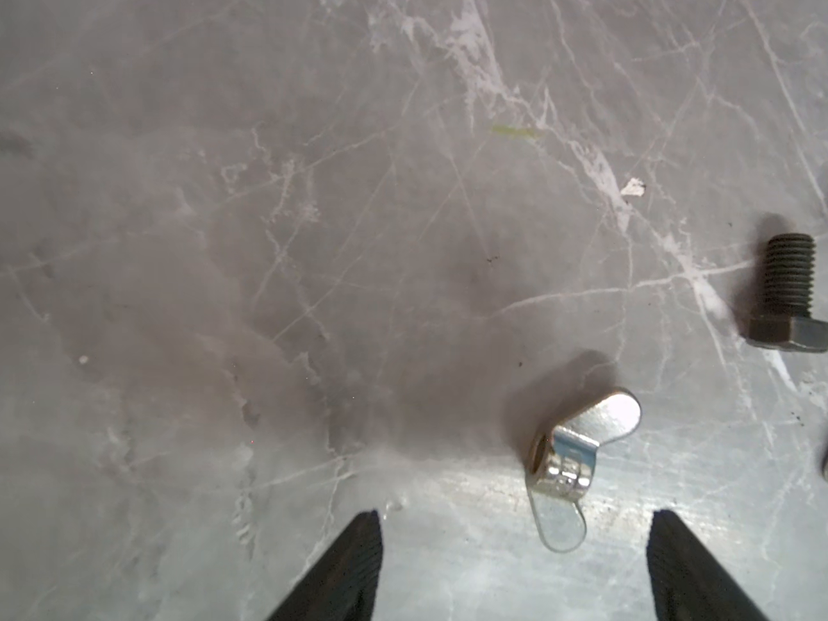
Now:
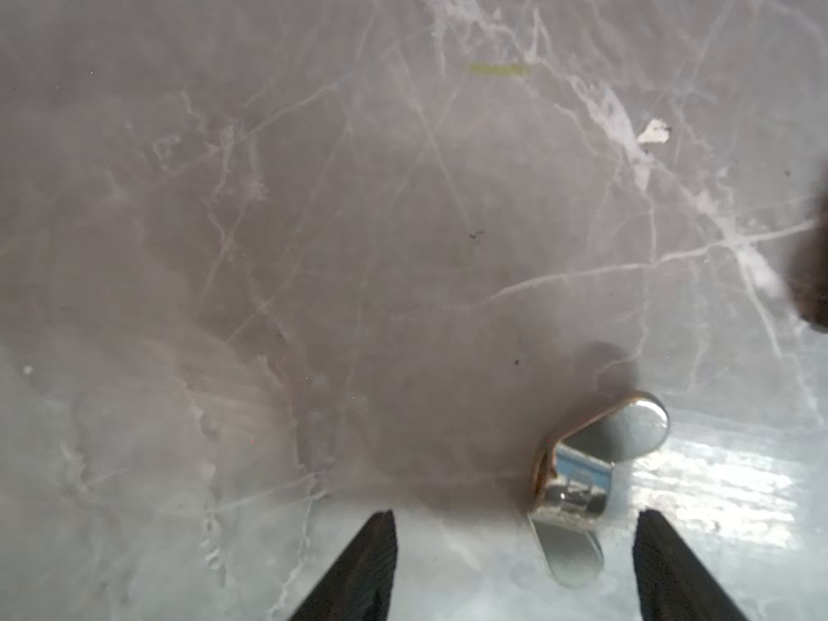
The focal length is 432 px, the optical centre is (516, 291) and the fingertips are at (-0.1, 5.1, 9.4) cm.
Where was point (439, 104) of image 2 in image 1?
[468, 155]
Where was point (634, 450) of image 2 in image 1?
[614, 435]
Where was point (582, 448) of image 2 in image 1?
[574, 431]
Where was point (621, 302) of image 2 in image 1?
[605, 317]
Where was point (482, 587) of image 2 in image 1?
[483, 556]
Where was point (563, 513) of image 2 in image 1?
[556, 486]
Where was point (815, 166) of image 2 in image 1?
[750, 221]
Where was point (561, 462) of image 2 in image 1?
[557, 443]
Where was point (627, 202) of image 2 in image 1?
[611, 240]
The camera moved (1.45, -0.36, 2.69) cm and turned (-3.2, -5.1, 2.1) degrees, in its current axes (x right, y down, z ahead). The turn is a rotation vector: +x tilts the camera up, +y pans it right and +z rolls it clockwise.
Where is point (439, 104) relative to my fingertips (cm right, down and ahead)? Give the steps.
In image 1: (468, 155)
Lens distortion: small
Corrected for the turn = (468, 155) rotated by (3.2, 5.1, -2.1) degrees = (501, 130)
Shift in x = 501 - 439 = 62 px
Pixels from centre = 501 - 516 = -15 px
Depth = (focal length * move right - pixels from centre * move ahead) / shift = (432 * 1.45 - (-15) * 2.69) / 62 = (626.4 - (-40.35)) / 62 = 666.75 / 62 = 10.8 cm
Right of the camera ≈ -1.9 cm
Down from the camera ≈ -4.3 cm
From the fingertips = (right, down, depth) - fingertips = (-1.9, -4.3, 10.8) - (-0.1, 5.1, 9.4) = (-1.8, -9.4, 1.4) cm
If I closed now, would that point be between the fingertips? no
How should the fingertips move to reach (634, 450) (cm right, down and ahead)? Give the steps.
In image 1: (614, 435)
Lens distortion: small
Corrected for the turn = (614, 435) rotated by (3.2, 5.1, -2.1) degrees = (658, 407)
Shift in y = 407 - 450 = -43 px
Pixels from centre = 407 - 291 = 116 px
Depth = (focal length * move down - pixels from centre * move ahead) / shift = (432 * (-0.36) - 116 * 2.69) / (-43) = (-155.52 - 312.04) / (-43) = -467.56 / (-43) = 10.9 cm
Right of the camera ≈ 3.0 cm
Down from the camera ≈ 3.8 cm
From the fingertips = (right, down, depth) - fingertips = (3.0, 3.8, 10.9) - (-0.1, 5.1, 9.4) = (3.1, -1.3, 1.5) cm
If I closed now, would that point be between the fingertips? no
